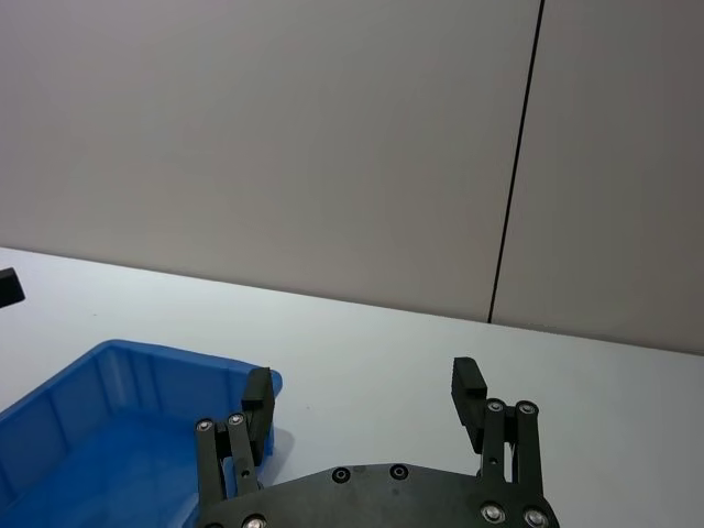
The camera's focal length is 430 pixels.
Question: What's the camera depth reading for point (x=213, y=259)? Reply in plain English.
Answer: Its depth is about 66.6 cm.

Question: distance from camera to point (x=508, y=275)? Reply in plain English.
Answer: It's 54.7 cm away.

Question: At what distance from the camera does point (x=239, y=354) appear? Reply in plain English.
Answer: 49.9 cm or so.

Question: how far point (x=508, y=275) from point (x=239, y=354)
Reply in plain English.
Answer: It comes to 34.4 cm.

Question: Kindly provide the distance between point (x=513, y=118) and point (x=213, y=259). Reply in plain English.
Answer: Roughly 46.0 cm.

